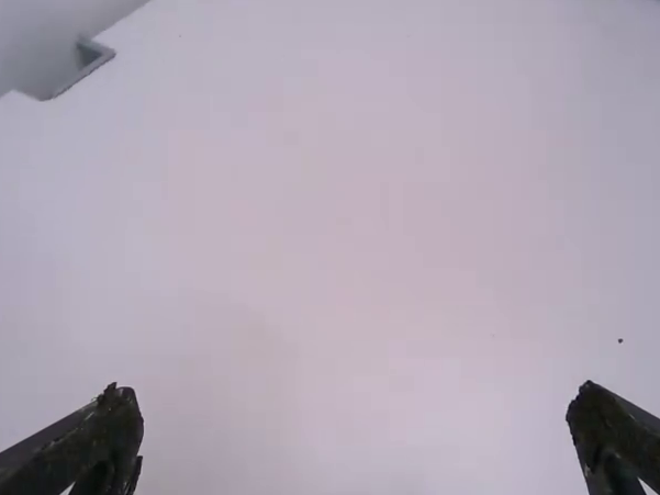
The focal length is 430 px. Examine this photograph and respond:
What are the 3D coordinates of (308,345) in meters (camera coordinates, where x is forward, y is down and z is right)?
(0.201, 0.046, -0.010)

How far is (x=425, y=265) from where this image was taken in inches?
8.89

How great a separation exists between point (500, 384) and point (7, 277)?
0.809 ft

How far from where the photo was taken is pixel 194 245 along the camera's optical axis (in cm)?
23.0

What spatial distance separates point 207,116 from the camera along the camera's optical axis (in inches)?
11.25

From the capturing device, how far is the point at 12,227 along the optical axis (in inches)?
9.27

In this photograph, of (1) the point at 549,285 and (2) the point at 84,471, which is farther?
(1) the point at 549,285

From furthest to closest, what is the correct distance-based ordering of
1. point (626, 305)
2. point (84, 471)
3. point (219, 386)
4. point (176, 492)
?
point (626, 305)
point (219, 386)
point (176, 492)
point (84, 471)

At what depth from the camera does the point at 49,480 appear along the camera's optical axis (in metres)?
0.07

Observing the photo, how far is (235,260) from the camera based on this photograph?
22.5cm

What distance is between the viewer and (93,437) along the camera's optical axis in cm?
7.8

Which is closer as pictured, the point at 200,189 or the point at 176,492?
the point at 176,492

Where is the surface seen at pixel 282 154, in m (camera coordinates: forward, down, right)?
(0.268, -0.058, -0.029)

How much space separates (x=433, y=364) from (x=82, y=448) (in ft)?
0.50

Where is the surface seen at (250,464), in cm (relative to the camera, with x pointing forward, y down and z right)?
(17.3, 8.9, -3.2)

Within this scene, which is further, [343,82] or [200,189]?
[343,82]

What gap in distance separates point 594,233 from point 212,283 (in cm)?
21.3

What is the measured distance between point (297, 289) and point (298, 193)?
6.2 cm

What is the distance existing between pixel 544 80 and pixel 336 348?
0.26 metres

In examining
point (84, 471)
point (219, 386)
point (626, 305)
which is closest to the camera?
point (84, 471)

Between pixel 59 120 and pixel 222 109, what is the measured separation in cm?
10.4

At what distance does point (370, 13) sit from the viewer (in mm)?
358

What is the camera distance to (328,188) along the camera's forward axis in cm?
25.3
